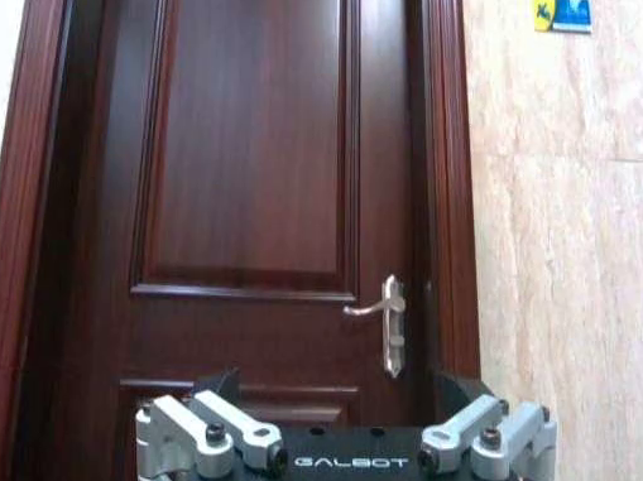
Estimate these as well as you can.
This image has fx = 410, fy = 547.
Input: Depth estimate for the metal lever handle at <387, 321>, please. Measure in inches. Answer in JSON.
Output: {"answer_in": 30.4}
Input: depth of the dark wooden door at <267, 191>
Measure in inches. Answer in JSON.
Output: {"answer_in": 32.0}
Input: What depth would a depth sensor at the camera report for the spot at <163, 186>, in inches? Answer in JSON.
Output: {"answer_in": 31.4}
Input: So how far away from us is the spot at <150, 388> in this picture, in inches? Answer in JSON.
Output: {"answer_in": 28.6}
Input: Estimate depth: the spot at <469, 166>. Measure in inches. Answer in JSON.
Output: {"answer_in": 29.0}
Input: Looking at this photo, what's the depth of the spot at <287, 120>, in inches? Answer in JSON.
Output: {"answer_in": 33.4}
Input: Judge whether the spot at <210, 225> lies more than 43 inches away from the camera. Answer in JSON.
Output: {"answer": false}
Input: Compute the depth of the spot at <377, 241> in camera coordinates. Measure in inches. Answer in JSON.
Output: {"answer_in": 31.8}
